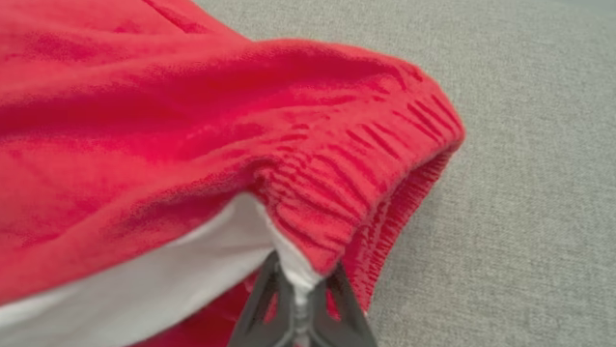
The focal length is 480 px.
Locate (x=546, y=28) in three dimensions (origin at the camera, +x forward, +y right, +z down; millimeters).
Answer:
(305, 145, -87)

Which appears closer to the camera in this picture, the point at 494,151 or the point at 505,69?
the point at 494,151

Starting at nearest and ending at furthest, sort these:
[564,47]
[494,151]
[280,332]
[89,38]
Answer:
[280,332]
[89,38]
[494,151]
[564,47]

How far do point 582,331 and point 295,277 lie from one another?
11.9 centimetres

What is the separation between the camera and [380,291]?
0.512 feet

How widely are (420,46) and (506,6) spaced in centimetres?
10.0

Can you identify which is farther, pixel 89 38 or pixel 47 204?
pixel 89 38

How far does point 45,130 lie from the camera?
12.1 centimetres

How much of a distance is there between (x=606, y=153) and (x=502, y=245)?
0.08 m

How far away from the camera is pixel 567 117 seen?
0.769ft

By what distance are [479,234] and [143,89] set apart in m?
0.13

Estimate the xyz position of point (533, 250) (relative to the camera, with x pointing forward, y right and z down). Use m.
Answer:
(0.175, 0.082, 0.028)

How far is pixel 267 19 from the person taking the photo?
0.27 metres

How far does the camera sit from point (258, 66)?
12.0 centimetres

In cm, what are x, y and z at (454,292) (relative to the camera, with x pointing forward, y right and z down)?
(15.9, 4.9, 4.0)

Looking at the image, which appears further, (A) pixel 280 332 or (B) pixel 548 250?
(B) pixel 548 250

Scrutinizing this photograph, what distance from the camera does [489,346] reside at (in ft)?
0.48

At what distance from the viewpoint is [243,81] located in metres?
0.12

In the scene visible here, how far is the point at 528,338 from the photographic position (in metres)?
0.15

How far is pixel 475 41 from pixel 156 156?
0.711 ft

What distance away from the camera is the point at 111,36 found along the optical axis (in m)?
0.14

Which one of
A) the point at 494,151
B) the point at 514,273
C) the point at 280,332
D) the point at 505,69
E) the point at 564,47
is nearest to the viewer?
the point at 280,332

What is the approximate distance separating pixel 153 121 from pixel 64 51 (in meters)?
0.04
